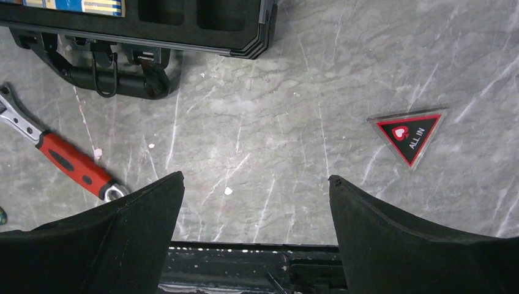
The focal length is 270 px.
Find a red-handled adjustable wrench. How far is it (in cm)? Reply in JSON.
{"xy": [73, 162], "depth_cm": 32.8}
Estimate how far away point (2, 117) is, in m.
0.332
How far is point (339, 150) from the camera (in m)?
0.275
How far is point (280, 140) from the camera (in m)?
0.284
